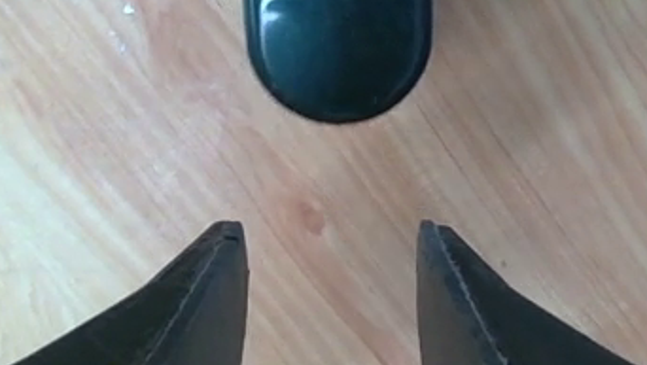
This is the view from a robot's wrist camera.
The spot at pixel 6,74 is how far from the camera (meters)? The depth is 0.185 m.
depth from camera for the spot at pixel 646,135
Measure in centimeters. Its depth is about 18.6 cm.
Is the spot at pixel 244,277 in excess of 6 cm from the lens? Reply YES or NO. YES
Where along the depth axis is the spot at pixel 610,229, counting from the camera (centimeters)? Depth: 19.5 cm.
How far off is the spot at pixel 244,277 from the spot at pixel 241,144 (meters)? Just about 0.053 m.
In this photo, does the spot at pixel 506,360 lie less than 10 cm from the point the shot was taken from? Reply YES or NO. YES
